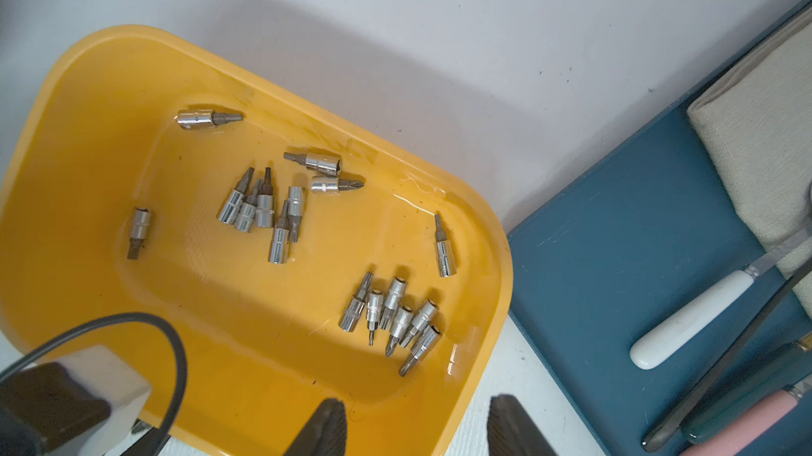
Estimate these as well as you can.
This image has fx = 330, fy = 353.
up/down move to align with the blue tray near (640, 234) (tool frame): Down 2 centimeters.
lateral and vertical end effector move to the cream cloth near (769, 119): Right 22 centimeters, then up 5 centimeters.
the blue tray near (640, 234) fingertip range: 21 centimeters.
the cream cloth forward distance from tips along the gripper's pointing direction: 14 centimeters.
